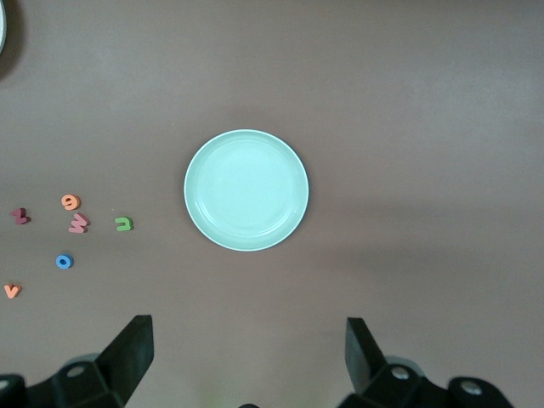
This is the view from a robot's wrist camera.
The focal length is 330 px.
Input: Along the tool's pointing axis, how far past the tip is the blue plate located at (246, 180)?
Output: 0.388 m
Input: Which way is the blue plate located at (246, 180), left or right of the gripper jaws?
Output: Left
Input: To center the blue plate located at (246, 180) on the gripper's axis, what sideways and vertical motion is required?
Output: 0.030 m left; 0.056 m up
